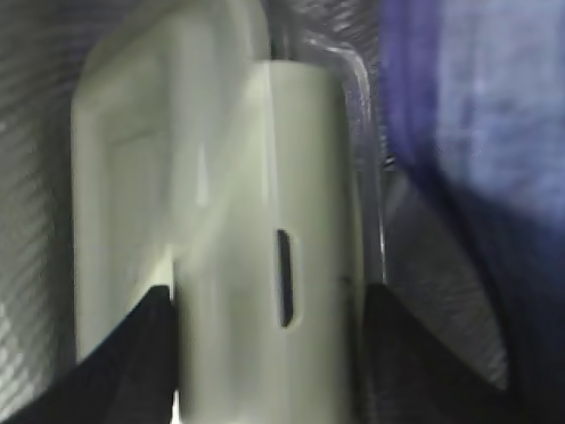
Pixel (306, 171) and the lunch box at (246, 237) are 0.6in apart.
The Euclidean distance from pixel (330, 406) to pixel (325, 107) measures 2.1in.
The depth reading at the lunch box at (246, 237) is 3.9in.
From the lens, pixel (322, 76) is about 4.0in away.
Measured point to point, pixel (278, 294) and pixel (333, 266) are 0.5in apart.
